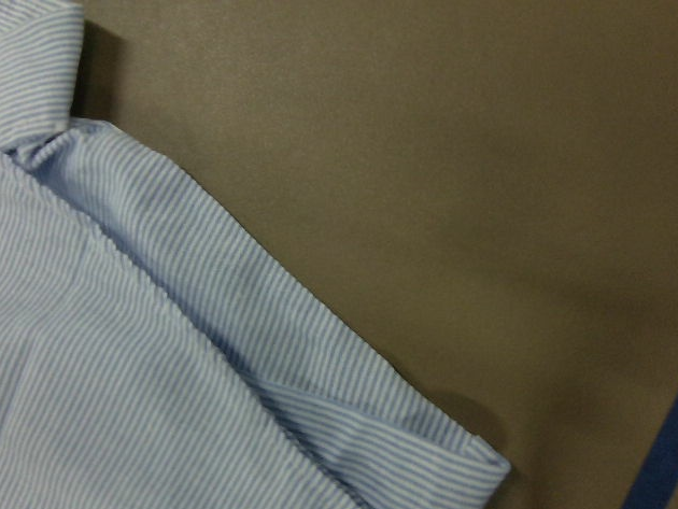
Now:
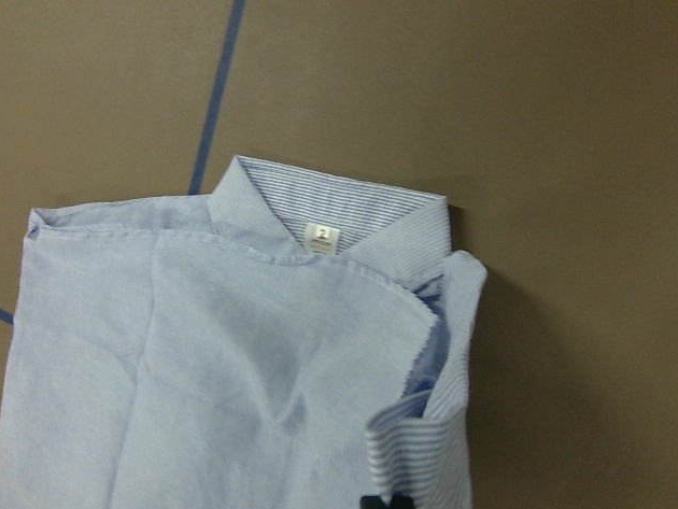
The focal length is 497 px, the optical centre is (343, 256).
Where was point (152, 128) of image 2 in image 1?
out of view
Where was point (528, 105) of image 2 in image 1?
out of view
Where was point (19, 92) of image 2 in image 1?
out of view
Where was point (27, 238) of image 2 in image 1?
out of view
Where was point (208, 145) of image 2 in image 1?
out of view
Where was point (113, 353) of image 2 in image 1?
out of view
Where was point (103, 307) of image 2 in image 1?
out of view
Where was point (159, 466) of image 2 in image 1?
out of view
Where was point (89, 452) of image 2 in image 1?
out of view
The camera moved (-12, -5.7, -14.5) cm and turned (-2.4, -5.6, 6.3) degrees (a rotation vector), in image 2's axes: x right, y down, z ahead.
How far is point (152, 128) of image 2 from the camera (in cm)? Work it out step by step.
Match in image 1: out of view, so can't triangulate
Depth by eye ≈ 40.1 cm
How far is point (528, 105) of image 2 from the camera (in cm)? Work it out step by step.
Match in image 1: out of view, so can't triangulate
Depth by eye ≈ 31.1 cm
